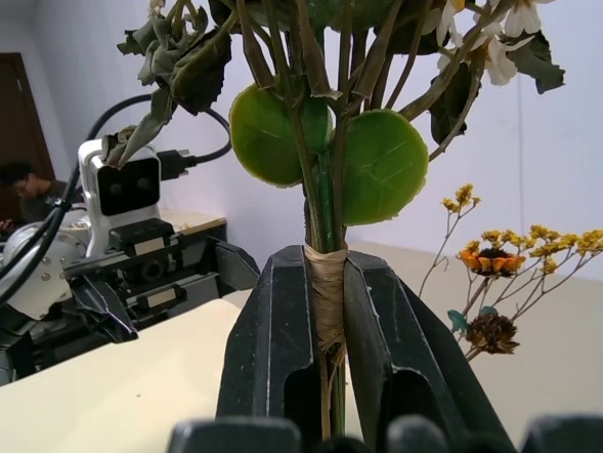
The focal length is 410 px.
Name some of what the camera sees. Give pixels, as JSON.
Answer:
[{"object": "person", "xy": [24, 188]}]

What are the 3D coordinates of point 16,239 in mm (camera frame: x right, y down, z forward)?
(-219, 10, 305)

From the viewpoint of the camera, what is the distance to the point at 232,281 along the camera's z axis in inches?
9.80

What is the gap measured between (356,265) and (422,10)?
0.183 feet

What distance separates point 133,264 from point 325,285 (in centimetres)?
19.0

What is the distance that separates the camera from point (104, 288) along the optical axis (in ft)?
0.714

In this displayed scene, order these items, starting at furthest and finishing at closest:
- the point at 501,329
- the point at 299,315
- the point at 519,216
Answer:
the point at 519,216, the point at 501,329, the point at 299,315

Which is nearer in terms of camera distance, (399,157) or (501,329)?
(399,157)

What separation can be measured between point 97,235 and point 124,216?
2.0 centimetres

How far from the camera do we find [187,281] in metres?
0.264

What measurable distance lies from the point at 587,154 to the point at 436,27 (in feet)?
2.040

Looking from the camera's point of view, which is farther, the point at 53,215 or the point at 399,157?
the point at 53,215

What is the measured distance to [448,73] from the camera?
0.102 meters

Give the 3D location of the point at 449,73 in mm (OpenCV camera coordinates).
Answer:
(37, -38, 102)

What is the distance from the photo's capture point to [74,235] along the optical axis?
30.0 cm

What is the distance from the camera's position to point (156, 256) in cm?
25.7

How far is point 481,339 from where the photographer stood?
240 millimetres

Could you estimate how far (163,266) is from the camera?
0.857 feet
